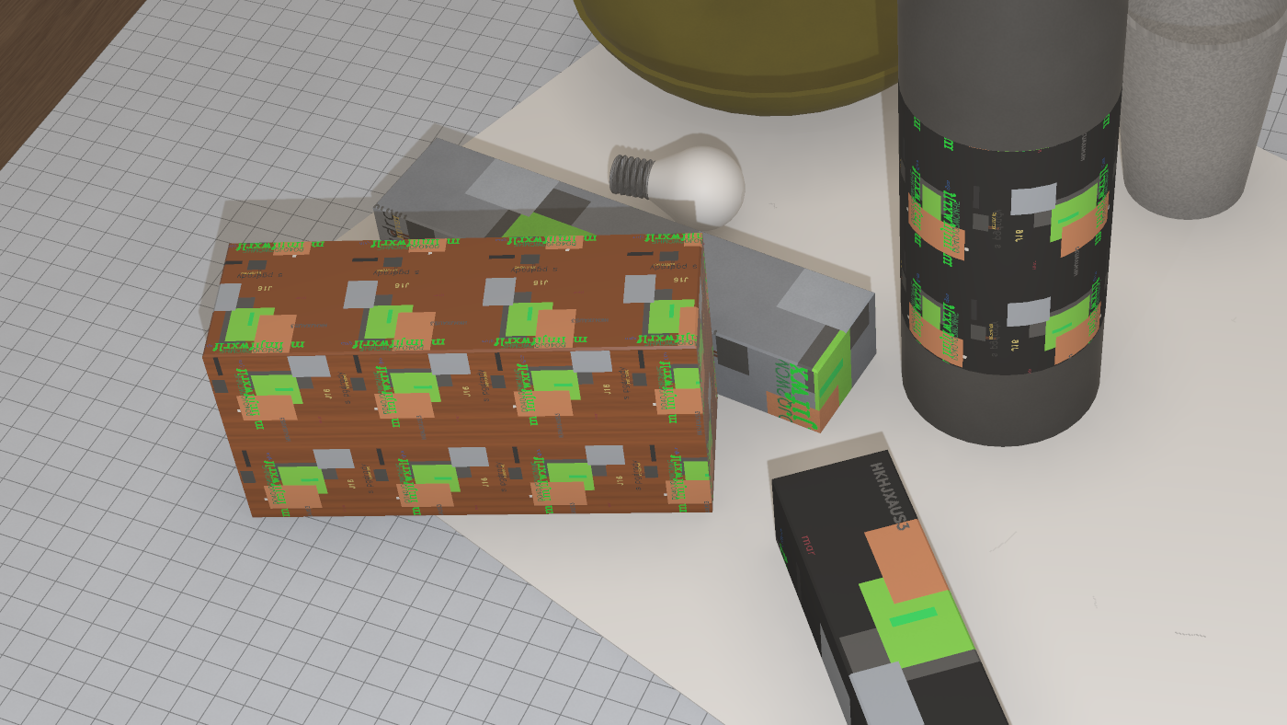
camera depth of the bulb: 1.001 metres.
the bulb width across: 0.029 metres.
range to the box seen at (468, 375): 0.874 metres.
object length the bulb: 0.057 metres.
